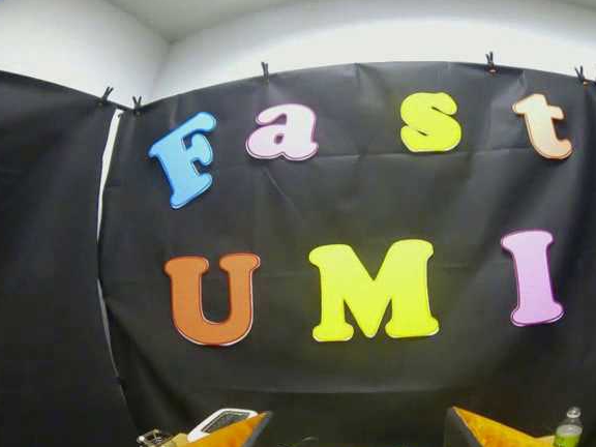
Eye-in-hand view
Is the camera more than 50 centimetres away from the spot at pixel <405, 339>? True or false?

True.

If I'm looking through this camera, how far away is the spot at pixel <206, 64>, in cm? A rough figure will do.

Somewhere near 130 centimetres.

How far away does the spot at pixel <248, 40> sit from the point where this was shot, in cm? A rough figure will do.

Somewhere near 129 centimetres.

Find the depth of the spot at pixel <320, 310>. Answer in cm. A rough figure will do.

The depth is 84 centimetres.

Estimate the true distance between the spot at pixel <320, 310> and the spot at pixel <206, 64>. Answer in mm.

It's about 1275 millimetres.

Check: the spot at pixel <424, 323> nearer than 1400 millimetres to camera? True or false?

True.

